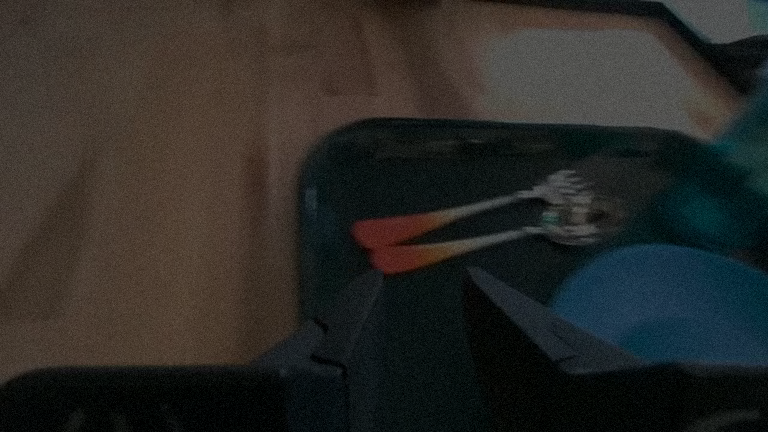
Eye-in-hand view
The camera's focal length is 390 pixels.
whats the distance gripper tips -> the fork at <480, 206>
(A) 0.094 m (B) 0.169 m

B

